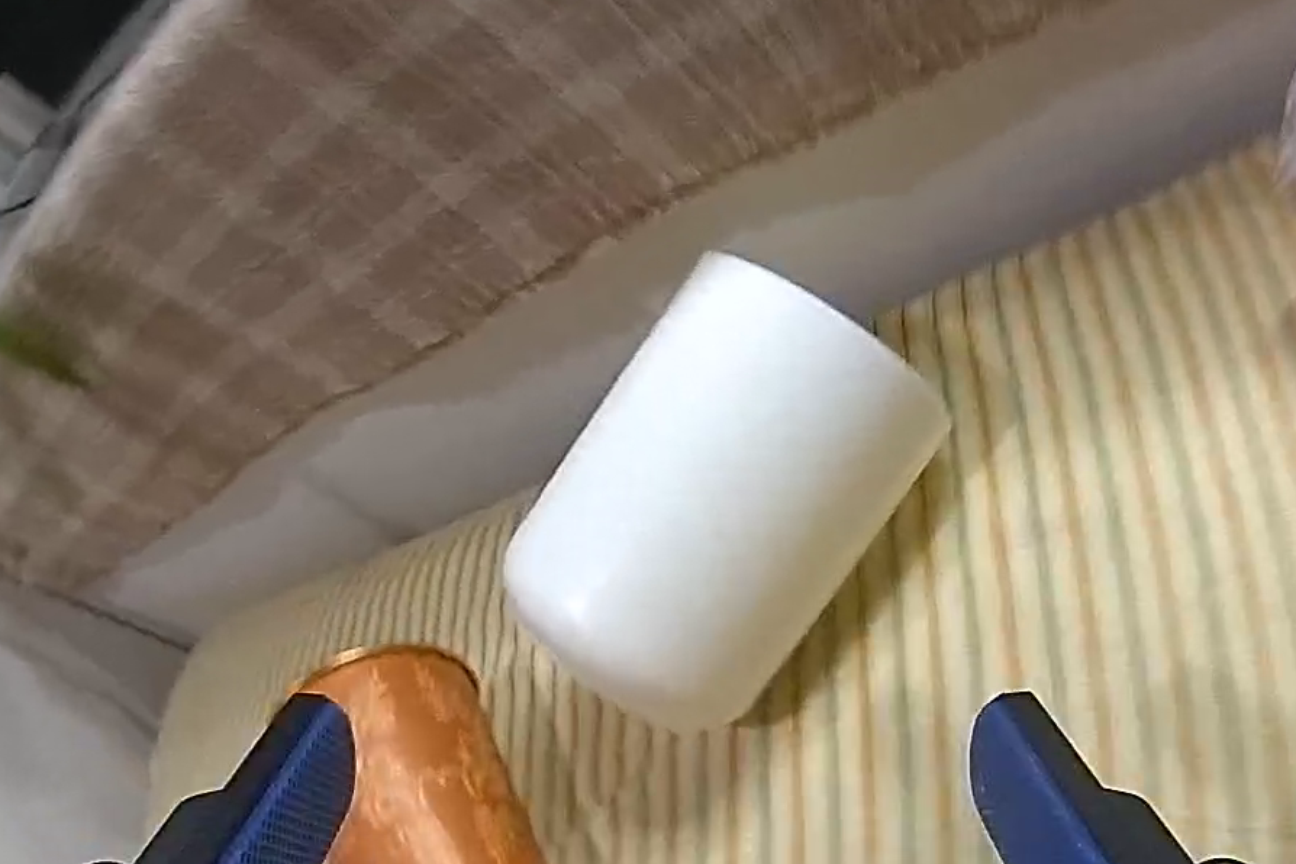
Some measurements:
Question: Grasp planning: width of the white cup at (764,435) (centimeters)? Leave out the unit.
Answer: 6.7

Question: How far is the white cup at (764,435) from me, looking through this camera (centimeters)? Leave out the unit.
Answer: 18.3

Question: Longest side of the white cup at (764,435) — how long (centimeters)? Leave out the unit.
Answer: 9.5

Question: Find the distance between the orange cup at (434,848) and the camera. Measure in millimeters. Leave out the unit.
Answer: 201

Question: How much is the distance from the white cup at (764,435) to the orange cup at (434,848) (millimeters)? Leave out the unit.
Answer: 128

